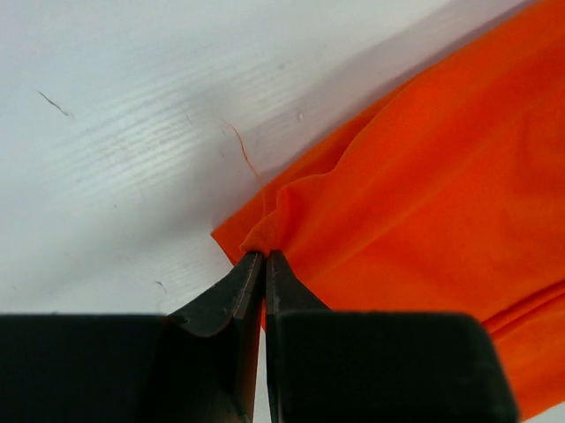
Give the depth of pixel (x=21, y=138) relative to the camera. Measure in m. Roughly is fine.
0.18 m from the camera.
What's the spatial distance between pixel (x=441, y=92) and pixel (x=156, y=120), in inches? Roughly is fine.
Approximately 6 in.
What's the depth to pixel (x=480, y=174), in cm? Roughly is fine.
Close to 23 cm.
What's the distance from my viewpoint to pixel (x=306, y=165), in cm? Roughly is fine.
Estimated at 21 cm.
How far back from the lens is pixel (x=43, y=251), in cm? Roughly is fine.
Approximately 19 cm.
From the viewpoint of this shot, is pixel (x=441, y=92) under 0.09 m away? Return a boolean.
false
